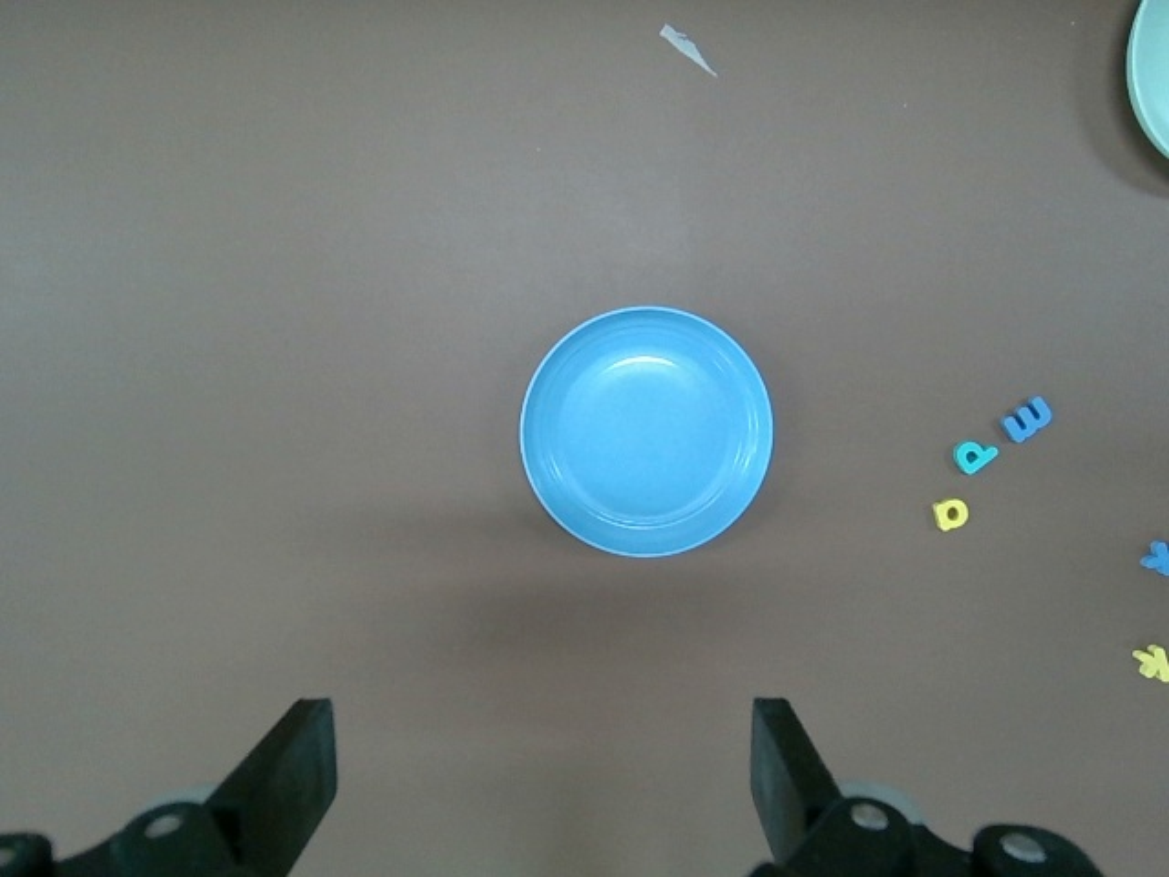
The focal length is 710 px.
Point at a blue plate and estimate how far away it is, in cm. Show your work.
Position in the image: (647, 410)
Edge pixels: (521, 432), (771, 432)
Apparent size = 771 − 521 = 250 px
Real size ≈ 19.5 cm
Distance from the camera = focal length × real size ÷ apparent size = 710 × 19.5 ÷ 250 = 55.4 cm
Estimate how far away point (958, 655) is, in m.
0.60
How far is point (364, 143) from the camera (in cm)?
54.5
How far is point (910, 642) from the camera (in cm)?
60.2
